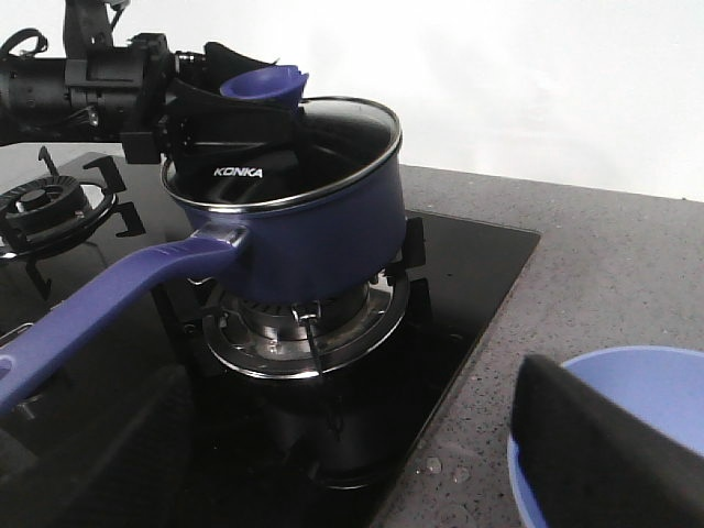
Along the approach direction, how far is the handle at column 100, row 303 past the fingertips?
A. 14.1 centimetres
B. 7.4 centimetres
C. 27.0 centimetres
A

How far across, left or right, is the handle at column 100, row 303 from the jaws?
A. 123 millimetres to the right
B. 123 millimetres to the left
B

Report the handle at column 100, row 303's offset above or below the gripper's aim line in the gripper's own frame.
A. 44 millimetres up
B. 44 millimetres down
B

